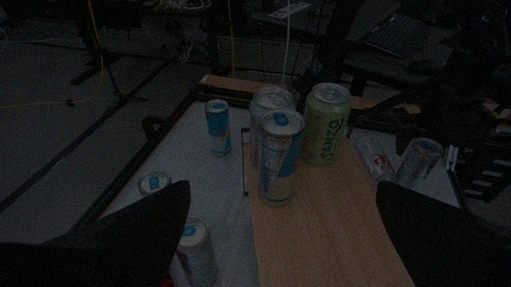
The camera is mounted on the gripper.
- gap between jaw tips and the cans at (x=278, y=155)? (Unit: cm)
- About 19.6 centimeters straight-line.
